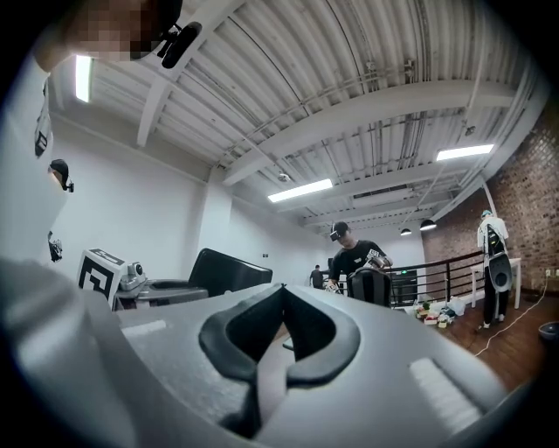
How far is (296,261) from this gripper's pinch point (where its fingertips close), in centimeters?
451.2

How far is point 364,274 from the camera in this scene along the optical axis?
0.724 meters

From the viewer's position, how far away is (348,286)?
78.3 cm

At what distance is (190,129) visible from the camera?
152.1 cm

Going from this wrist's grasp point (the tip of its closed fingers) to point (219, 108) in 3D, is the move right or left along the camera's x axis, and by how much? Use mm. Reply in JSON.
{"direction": "left", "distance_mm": 806}

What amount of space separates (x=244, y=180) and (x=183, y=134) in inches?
60.23

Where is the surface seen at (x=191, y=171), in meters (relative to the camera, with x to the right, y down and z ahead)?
(-1.638, -0.886, 2.011)

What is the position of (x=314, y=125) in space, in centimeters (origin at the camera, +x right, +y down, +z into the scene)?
(36.9, -113.7, 134.5)

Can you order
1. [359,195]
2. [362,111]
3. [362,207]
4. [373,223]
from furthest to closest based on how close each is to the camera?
[373,223] > [362,207] > [359,195] > [362,111]

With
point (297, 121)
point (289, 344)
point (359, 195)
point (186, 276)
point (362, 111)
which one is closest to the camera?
point (289, 344)

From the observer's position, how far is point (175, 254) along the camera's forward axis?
1.724 metres

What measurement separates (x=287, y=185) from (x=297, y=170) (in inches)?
23.23

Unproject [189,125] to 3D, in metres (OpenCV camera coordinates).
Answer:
(-1.376, -1.416, 1.455)

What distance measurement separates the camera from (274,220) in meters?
3.858

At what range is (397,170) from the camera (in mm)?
2218

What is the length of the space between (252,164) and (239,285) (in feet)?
6.526

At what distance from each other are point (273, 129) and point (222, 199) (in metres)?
1.525

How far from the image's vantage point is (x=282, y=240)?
3995mm

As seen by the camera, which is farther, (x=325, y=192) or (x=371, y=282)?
(x=325, y=192)

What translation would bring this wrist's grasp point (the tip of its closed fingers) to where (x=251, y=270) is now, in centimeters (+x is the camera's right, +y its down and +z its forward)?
(-4.7, 3.0, 10.4)

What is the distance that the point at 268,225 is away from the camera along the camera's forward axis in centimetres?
362.1

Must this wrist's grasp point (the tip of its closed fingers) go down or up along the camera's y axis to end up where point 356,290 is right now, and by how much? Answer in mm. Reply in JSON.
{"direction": "down", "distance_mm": 376}

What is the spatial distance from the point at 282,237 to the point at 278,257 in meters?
0.639

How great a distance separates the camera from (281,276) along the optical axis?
12.050 ft

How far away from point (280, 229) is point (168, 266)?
9.809ft

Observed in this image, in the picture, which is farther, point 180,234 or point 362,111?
point 180,234
